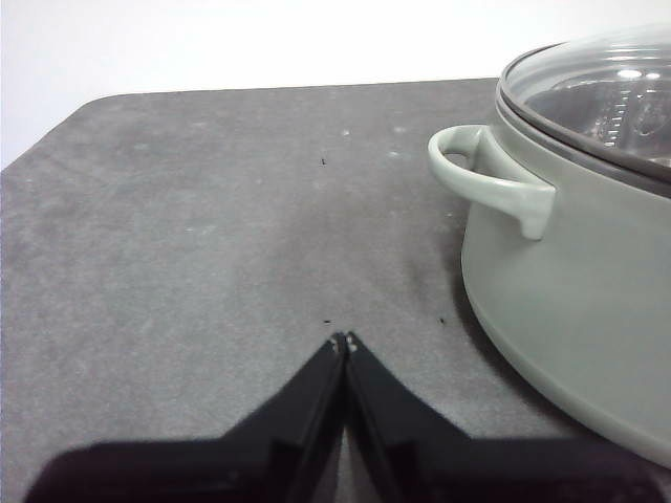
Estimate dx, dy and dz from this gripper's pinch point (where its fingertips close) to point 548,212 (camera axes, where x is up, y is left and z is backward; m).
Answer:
(0.043, -0.082, -0.058)

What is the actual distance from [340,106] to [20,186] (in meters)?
0.383

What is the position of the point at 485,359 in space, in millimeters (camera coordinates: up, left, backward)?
(-62, -82, -274)

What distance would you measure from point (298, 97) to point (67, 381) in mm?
514

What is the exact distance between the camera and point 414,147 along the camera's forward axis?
52.7 cm

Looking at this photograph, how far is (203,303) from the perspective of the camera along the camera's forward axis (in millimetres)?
321

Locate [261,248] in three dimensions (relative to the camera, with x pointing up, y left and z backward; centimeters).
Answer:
(0.3, 6.4, -37.1)

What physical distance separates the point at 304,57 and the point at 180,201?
0.374 m

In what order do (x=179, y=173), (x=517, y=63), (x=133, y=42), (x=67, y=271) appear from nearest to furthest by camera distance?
(x=517, y=63) < (x=67, y=271) < (x=179, y=173) < (x=133, y=42)

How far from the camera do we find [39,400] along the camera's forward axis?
25.9 centimetres

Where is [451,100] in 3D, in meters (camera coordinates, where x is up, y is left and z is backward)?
(0.208, -0.147, -0.653)

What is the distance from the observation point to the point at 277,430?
0.266ft

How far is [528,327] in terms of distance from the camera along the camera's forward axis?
21.9 cm

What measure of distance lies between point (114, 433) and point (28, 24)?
66.4cm

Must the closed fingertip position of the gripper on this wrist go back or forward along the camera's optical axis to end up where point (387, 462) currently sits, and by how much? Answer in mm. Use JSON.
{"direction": "back", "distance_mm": 61}

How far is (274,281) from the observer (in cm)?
33.9

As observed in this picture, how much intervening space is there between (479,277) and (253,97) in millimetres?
536

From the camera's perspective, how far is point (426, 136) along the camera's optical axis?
1.801 feet

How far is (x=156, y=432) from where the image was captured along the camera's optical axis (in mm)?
241

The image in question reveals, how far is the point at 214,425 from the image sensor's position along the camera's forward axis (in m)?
0.243

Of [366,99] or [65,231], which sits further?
[366,99]

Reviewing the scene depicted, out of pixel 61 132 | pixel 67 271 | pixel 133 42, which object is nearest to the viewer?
pixel 67 271

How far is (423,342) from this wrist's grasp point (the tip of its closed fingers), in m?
0.164

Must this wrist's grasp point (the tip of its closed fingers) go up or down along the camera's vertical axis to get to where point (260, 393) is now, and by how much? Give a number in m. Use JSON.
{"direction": "down", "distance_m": 0.050}

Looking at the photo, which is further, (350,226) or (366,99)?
(366,99)

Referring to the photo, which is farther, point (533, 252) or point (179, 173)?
point (179, 173)

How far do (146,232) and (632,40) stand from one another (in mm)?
377
